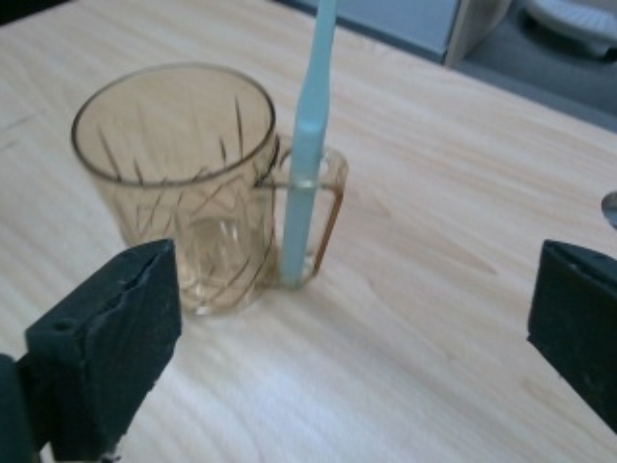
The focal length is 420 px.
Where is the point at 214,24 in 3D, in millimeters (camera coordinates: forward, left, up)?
(423, 94, 209)

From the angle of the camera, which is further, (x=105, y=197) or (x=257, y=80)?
(x=257, y=80)

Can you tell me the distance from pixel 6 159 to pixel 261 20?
10.66 inches

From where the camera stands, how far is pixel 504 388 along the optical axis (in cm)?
19.9

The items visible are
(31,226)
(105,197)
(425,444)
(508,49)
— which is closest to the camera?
(105,197)

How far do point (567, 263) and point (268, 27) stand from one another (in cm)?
41.2

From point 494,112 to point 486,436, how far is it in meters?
0.257

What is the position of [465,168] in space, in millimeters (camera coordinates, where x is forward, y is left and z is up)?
(296, -112, 45)

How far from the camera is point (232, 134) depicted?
212mm

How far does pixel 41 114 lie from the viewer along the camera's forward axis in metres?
0.326

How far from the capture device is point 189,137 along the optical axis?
218 millimetres

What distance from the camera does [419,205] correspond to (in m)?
0.273

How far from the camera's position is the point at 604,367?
0.241ft

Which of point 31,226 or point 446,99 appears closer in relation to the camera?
point 31,226

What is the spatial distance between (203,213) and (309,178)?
47 mm

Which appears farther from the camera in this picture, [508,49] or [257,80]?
[508,49]

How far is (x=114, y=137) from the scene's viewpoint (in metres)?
0.185

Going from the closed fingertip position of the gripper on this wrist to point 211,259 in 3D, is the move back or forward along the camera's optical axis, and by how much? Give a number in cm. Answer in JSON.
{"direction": "forward", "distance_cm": 7.1}

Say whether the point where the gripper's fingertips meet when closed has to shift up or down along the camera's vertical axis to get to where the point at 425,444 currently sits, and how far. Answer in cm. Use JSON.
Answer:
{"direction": "down", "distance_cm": 8.7}

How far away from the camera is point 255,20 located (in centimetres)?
43.2

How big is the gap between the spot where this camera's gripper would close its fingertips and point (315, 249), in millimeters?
135

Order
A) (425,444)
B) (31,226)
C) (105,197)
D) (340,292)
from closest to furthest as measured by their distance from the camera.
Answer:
(105,197)
(425,444)
(340,292)
(31,226)

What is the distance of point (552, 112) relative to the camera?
0.344 metres

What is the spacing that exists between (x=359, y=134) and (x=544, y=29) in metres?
1.788

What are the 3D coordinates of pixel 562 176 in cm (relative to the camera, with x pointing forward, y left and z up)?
(29.4, -18.2, 3.9)

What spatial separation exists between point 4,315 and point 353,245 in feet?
0.625

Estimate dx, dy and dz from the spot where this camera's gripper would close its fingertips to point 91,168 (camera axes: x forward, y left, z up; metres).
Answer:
(0.034, 0.086, 0.028)
